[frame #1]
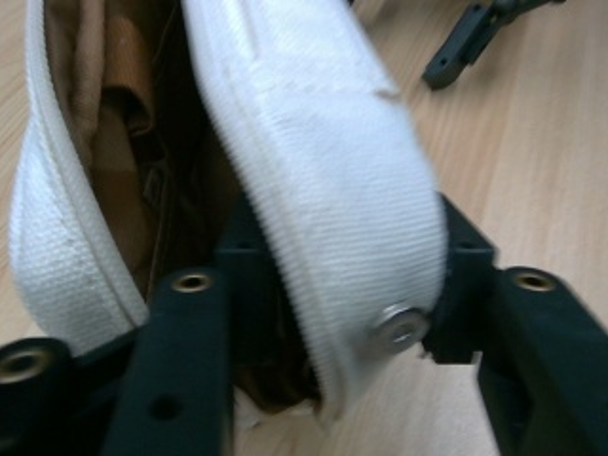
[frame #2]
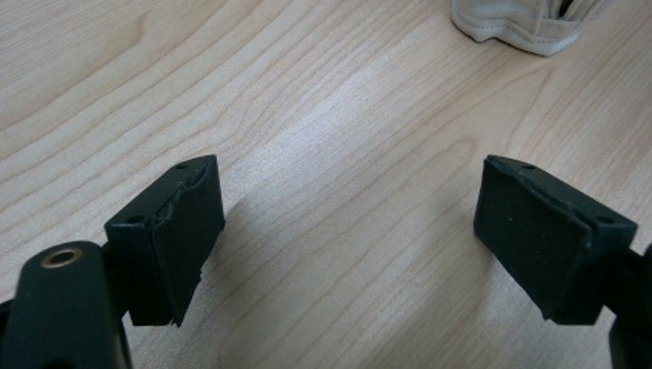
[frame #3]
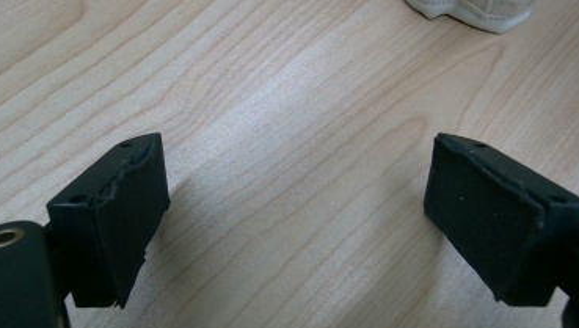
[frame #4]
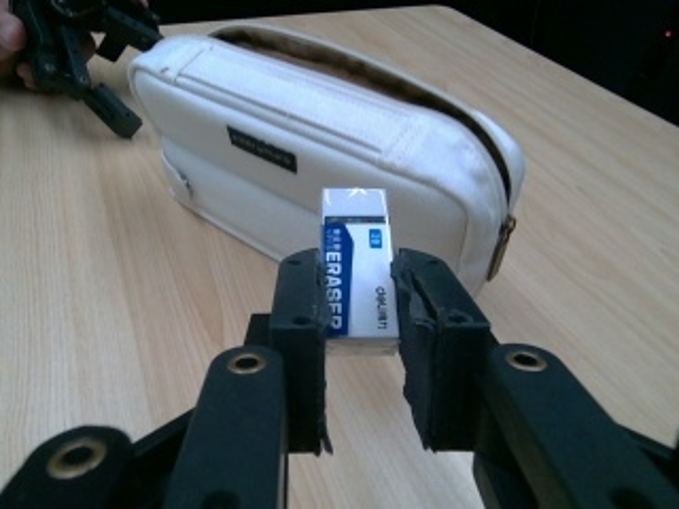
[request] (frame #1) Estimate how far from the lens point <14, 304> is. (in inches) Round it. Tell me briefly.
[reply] I'd estimate 6 in.
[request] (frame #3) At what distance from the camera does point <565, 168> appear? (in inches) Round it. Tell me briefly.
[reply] That's 4 in.
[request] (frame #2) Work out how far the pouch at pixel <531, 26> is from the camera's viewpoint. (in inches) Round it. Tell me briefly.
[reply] 5 in from the camera.
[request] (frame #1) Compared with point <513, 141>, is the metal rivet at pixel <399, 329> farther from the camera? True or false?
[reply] false
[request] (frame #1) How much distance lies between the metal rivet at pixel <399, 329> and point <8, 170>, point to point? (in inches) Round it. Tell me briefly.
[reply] 8 in or so.
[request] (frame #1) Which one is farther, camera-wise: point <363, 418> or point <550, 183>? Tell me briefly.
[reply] point <550, 183>
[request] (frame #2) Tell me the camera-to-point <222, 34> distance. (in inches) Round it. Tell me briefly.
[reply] Its depth is about 5 in.
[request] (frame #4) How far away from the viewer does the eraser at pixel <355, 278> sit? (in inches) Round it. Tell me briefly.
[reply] I'd say 4 in.
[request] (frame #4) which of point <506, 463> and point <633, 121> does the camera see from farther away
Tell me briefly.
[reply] Point <633, 121>, I'd say.
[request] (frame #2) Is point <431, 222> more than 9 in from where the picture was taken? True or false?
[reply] false
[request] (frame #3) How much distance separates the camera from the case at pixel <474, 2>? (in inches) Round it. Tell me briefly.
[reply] Maybe 5 in.
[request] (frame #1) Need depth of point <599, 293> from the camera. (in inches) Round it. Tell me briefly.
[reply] Maybe 6 in.
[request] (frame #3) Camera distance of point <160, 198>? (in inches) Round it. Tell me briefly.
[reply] Estimated at 3 in.
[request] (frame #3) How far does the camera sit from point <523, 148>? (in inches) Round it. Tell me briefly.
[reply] 4 in or so.
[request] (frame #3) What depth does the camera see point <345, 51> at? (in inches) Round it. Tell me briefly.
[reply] That's 5 in.
